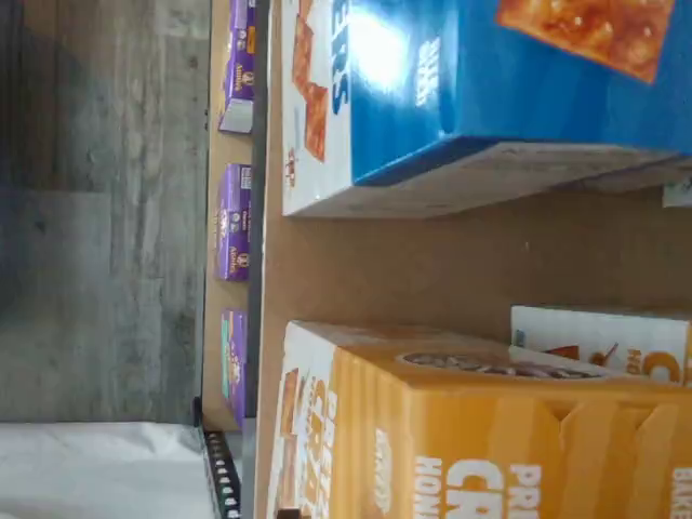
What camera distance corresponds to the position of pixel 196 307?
3.360 feet

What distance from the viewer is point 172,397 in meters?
1.014

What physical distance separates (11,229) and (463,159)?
0.958m

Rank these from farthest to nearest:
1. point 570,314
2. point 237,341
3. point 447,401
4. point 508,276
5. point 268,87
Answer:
point 237,341
point 508,276
point 268,87
point 570,314
point 447,401

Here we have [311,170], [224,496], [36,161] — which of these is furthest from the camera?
[36,161]

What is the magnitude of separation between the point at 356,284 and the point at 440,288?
0.155 ft

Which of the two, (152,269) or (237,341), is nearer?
(237,341)

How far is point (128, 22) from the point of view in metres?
1.001

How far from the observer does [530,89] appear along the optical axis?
0.124m

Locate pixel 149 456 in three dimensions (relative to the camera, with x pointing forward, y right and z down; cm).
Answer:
(92.6, -29.0, 26.2)

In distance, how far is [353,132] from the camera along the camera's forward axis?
0.649ft

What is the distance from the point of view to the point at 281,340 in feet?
1.073

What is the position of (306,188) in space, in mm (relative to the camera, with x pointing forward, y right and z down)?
(268, -20, -34)

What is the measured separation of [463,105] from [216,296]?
875mm

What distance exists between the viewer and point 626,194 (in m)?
0.382

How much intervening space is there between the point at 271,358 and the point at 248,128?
2.172ft

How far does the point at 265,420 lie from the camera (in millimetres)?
325

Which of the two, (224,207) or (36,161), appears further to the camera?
(36,161)

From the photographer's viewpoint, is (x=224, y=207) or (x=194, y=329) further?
(x=194, y=329)

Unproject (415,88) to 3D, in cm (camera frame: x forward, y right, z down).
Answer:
(14.8, 1.4, -4.1)

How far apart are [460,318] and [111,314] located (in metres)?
0.767

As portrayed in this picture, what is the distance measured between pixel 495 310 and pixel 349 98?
0.626 ft

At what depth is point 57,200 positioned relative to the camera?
971 millimetres
